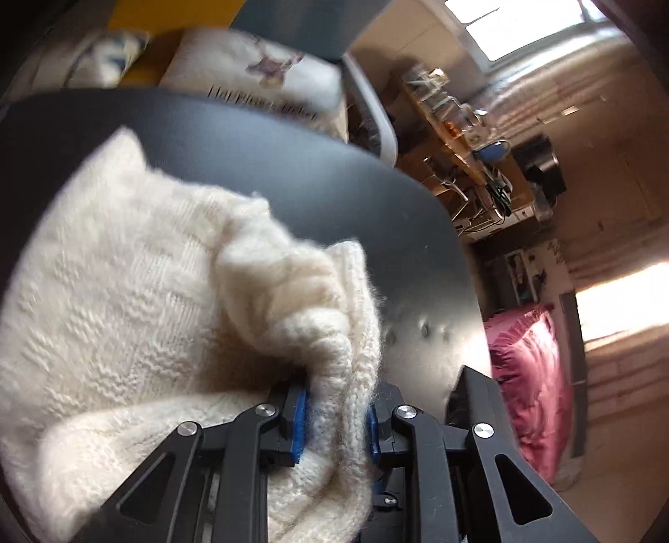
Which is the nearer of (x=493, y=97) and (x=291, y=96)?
(x=291, y=96)

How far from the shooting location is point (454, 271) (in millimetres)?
521

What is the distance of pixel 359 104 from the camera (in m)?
0.568

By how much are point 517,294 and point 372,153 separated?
2365mm

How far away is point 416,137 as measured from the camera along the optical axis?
46.63 inches

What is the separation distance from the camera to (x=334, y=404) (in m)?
0.090

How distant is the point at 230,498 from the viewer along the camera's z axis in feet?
0.138

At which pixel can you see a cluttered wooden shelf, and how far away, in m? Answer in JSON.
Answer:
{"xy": [468, 138], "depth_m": 1.044}

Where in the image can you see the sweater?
(125,301)

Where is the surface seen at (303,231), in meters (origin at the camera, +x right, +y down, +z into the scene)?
(-0.034, -0.065, 0.272)

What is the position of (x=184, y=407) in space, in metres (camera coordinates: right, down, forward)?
(-0.076, 0.059, 0.103)

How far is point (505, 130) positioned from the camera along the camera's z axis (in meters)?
1.009

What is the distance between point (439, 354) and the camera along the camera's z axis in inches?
15.49

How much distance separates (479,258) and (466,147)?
5.108ft

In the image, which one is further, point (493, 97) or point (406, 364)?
point (493, 97)

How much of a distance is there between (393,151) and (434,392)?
21.01 inches

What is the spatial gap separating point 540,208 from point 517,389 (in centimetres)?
176.8

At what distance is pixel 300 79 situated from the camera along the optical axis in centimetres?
47.7
